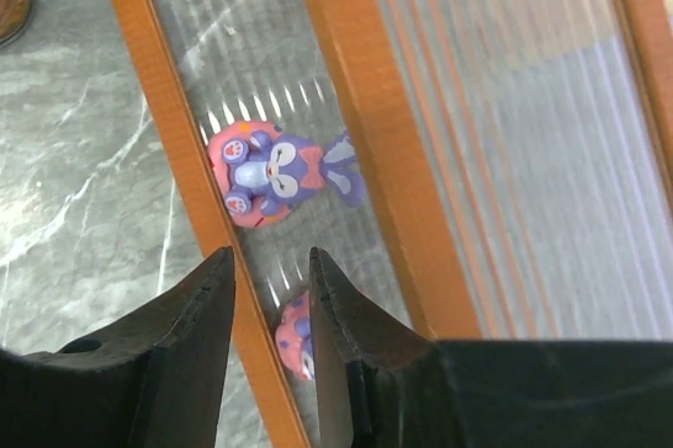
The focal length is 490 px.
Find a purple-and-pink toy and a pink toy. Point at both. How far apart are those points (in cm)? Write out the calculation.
Purple-and-pink toy: at (269, 169), depth ≈ 25.6 cm
Pink toy: at (293, 332), depth ≈ 27.2 cm
Offset across the image ≈ 9.2 cm
Depth offset = 27.2 - 25.6 = 1.6 cm
Distance = sqrt(offset across the image^2 + depth offset^2) = sqrt(9.2^2 + 1.6^2) = 9.3 cm
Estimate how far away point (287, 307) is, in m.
0.286
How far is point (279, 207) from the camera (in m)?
0.266
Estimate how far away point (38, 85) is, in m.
0.261
